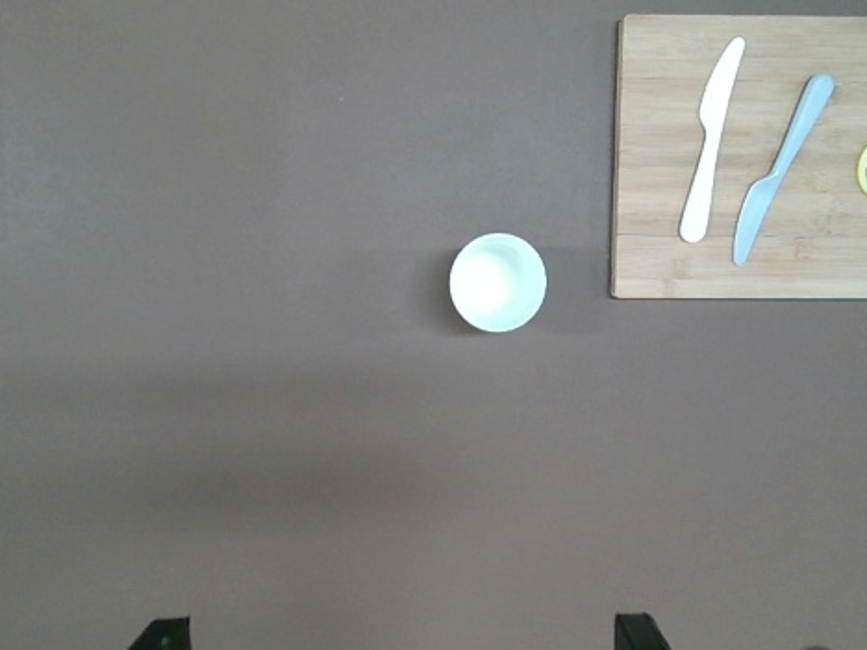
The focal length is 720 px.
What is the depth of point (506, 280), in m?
0.578
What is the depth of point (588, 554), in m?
0.683
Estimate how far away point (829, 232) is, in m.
0.631
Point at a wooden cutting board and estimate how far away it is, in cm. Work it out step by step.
Pixel: (830, 243)
Edges: (806, 297), (810, 18)
Size in pixels = sqrt((810 - 806)**2 + (297 - 18)**2) = 279 px
True size ~ 23.8 cm
Depth = focal length * true size / size in pixels = 720 * 23.8 / 279 = 61.4 cm
